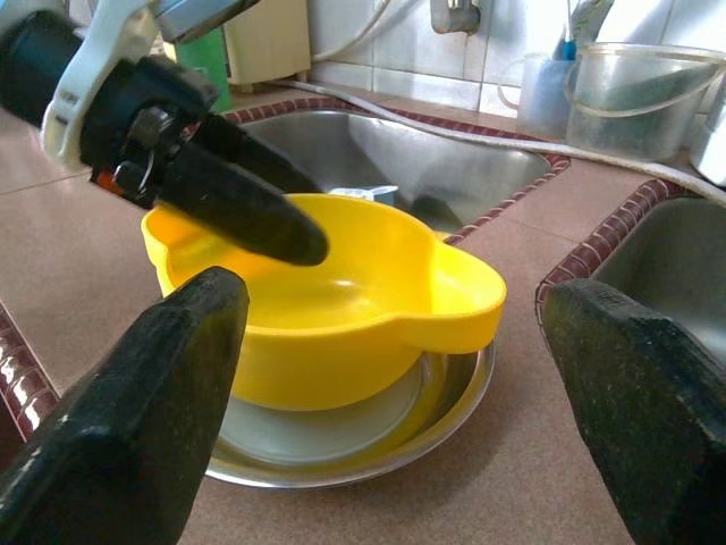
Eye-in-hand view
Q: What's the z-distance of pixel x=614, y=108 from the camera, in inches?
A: 16.0 in
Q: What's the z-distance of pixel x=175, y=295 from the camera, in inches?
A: 3.2 in
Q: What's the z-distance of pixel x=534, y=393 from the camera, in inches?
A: 7.8 in
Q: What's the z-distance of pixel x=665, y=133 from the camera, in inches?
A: 15.7 in
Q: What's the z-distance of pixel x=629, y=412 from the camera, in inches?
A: 2.8 in
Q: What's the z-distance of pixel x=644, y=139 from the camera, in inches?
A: 15.9 in
